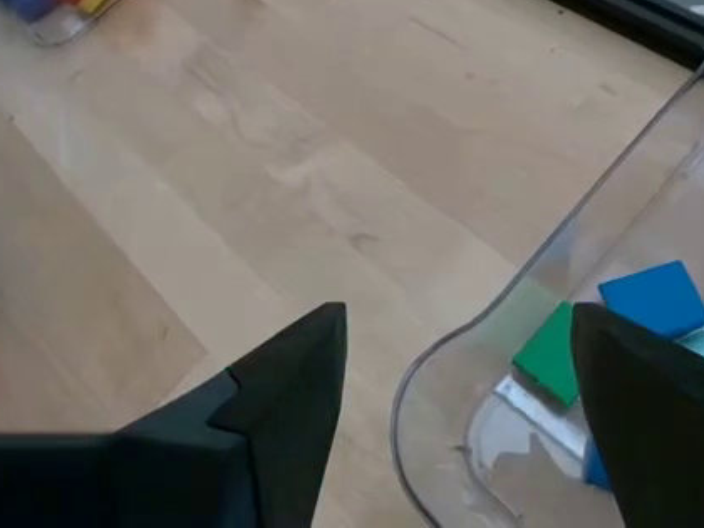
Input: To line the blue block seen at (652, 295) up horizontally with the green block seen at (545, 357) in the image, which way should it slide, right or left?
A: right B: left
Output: B
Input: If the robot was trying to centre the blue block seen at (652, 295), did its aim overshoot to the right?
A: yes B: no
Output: B
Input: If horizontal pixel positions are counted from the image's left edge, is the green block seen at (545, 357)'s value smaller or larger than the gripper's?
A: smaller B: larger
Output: B
